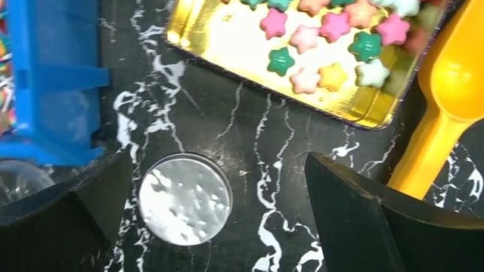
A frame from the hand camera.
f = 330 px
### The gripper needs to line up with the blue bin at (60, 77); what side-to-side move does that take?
Should be 103 millimeters left.

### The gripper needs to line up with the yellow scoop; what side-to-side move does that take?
Should be 195 millimeters right.

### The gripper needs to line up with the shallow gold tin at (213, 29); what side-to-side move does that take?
Should be 3 millimeters left.

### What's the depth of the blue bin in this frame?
The camera is 214 millimeters from the blue bin.

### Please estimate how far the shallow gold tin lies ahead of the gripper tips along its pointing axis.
Something like 152 millimeters.

